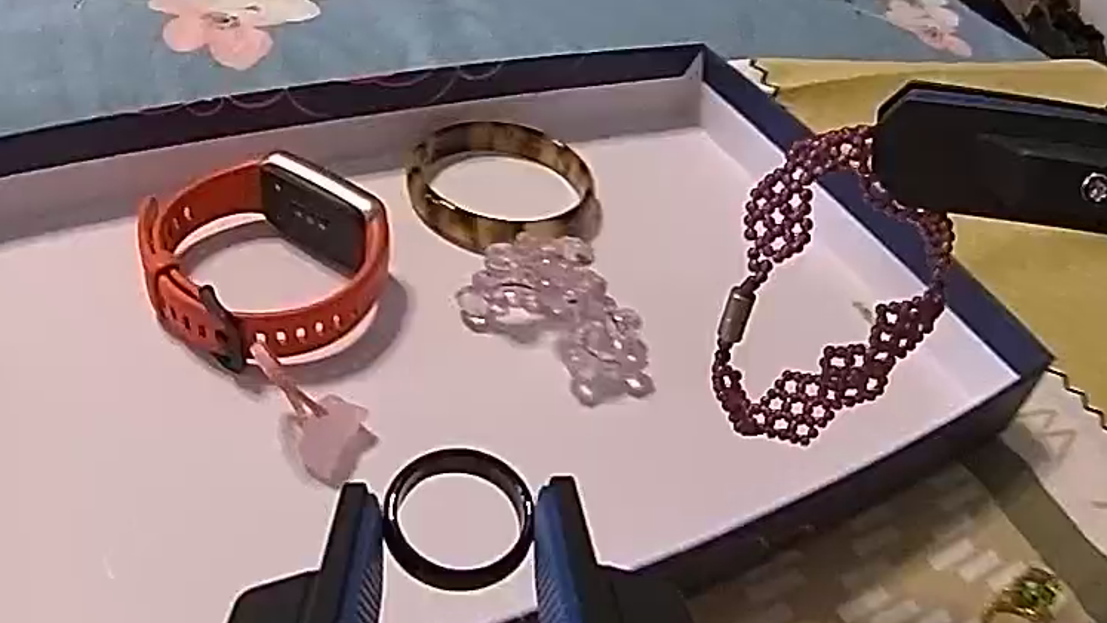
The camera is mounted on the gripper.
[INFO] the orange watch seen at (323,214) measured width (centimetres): 6.6
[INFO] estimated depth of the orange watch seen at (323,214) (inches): 10.1
